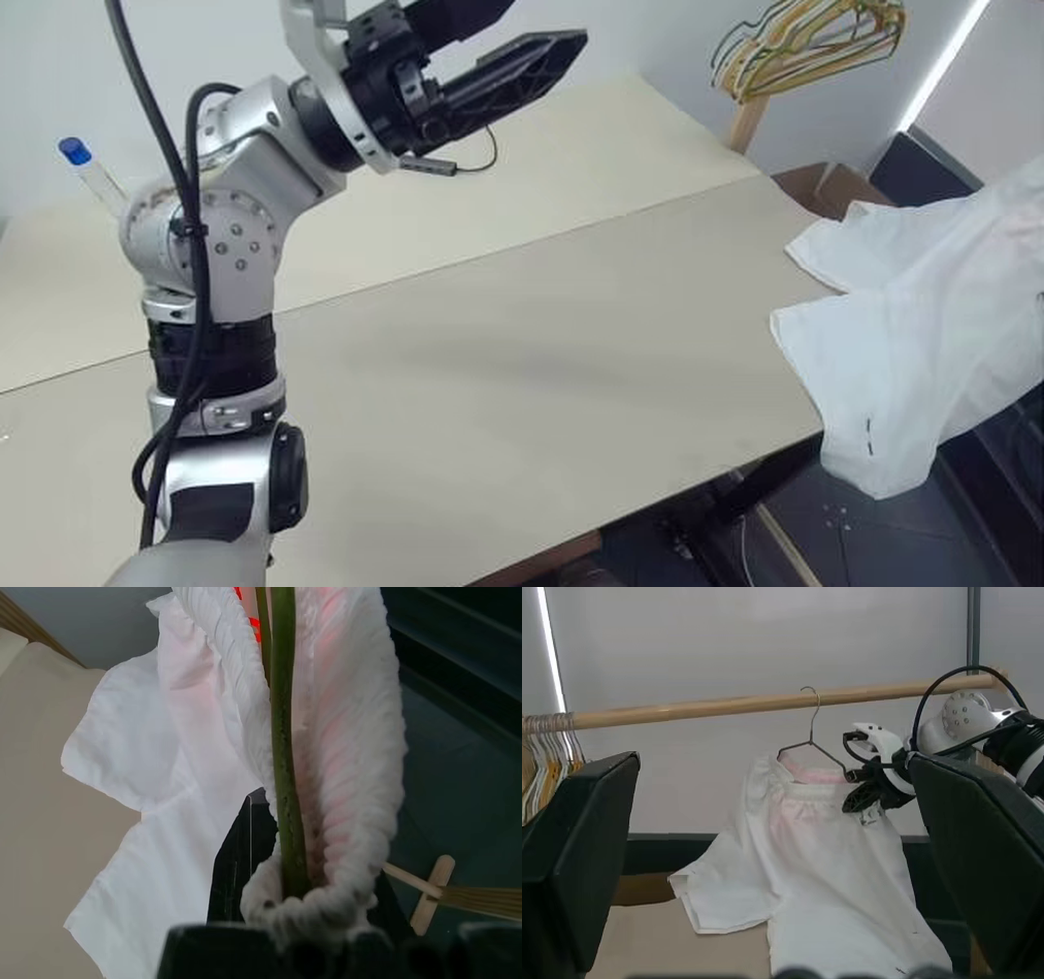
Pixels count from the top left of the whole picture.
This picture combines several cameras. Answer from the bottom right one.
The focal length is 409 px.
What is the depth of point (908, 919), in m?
0.527
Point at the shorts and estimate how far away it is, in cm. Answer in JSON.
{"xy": [817, 857], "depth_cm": 62.9}
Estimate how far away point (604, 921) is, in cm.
7.8
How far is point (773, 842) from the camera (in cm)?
67.7
